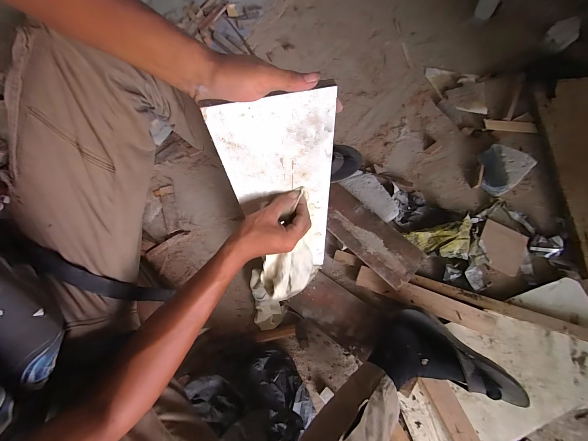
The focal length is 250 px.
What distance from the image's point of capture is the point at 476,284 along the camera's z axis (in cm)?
66.5

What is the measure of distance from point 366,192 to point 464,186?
0.329 meters

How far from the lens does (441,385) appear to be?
1.913ft

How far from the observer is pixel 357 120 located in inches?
34.28

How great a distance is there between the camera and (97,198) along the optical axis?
0.348 m

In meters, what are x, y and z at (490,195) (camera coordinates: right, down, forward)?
(0.586, -0.075, 0.758)

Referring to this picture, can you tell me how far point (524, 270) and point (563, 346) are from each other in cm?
18.7

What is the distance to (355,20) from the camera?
1021 mm

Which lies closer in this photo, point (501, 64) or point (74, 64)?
point (74, 64)

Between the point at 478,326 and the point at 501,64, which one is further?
the point at 501,64

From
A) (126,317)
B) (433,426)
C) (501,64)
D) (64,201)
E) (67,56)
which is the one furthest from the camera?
(501,64)

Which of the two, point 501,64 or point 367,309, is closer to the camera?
point 367,309

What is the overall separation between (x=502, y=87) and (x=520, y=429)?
3.310 feet

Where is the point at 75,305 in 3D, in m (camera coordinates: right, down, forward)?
(-0.295, 0.115, 0.344)

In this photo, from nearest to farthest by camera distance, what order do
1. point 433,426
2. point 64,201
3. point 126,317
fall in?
point 64,201 → point 126,317 → point 433,426

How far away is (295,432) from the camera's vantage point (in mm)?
492

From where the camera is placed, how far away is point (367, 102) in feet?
2.950

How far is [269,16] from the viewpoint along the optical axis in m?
1.046

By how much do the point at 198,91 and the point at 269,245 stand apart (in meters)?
0.208

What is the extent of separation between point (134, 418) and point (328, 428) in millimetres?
302

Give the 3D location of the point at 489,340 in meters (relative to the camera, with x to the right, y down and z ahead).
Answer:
(0.481, 0.294, 0.627)

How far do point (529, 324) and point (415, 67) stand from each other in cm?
89.7

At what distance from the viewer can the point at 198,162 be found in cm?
82.9
